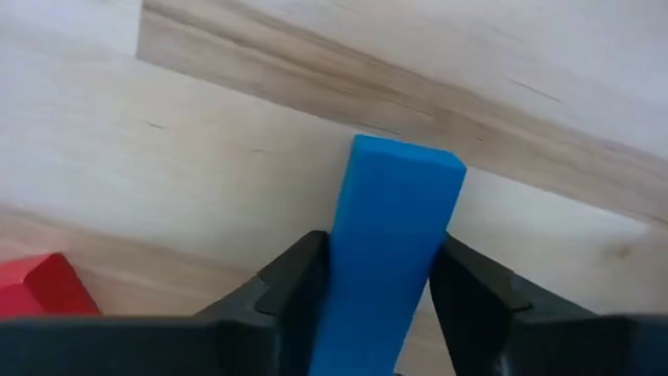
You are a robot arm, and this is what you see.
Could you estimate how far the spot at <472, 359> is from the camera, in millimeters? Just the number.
75
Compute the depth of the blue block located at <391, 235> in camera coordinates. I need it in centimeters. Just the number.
8.4
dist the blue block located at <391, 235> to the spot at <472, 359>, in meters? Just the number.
0.033
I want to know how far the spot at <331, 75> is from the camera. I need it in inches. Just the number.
3.0
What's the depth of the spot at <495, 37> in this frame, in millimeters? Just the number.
75
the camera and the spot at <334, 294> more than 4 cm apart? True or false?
True.
